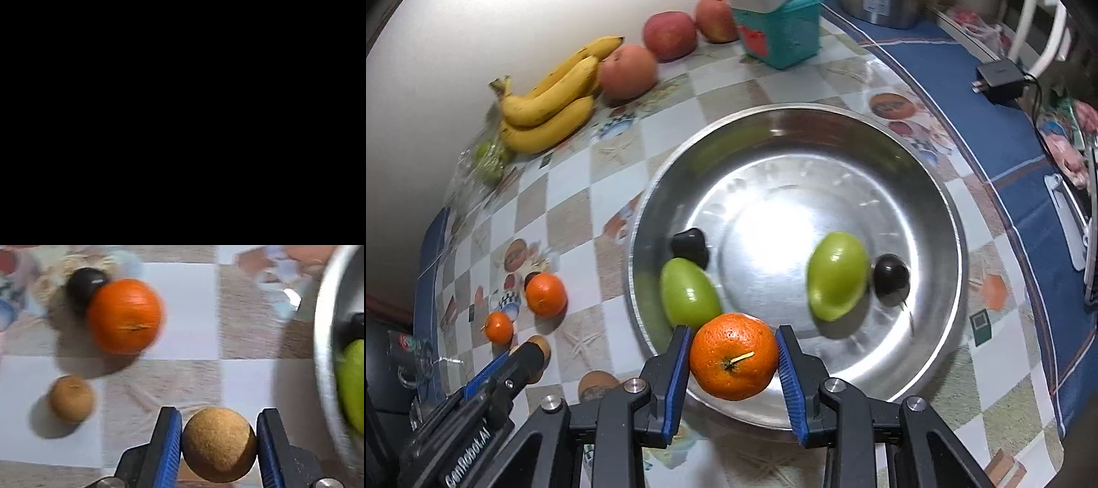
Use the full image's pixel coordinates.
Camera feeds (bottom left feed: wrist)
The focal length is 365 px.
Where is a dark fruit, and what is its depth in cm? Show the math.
Pixel: (85, 284)
Edges: (71, 305), (96, 268)
Size in the image = √((96 − 71)² + (305 − 268)²) = 45 px
True size ≈ 2.5 cm
Distance = focal length × true size ÷ size in the image = 365 × 2.5 ÷ 45 = 20.3 cm
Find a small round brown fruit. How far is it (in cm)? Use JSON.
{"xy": [219, 441], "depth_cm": 10.9}
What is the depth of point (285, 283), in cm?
23.1
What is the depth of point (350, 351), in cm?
19.8
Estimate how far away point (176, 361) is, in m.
0.205
